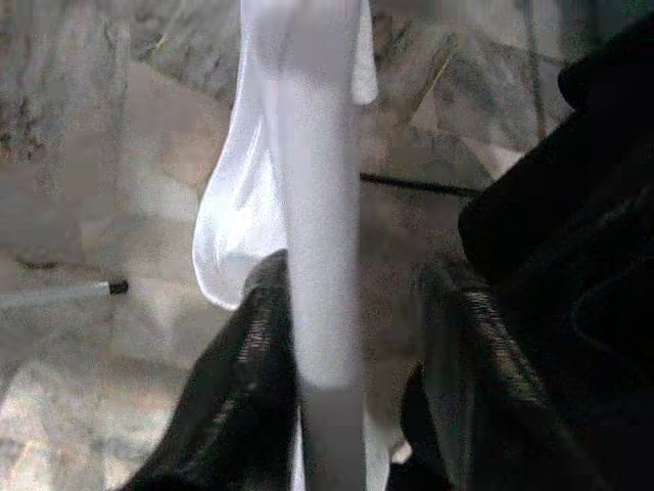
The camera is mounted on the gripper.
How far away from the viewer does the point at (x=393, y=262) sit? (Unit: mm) Depth: 830 mm.
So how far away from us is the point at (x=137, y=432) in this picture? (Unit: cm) It's 68.7 cm away.
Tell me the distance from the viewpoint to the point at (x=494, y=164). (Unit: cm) 86.4 cm.
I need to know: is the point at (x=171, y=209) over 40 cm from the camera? yes
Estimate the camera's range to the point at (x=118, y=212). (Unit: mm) I'd say 809 mm.
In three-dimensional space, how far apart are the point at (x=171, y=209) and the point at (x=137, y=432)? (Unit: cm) approx 40.0 cm
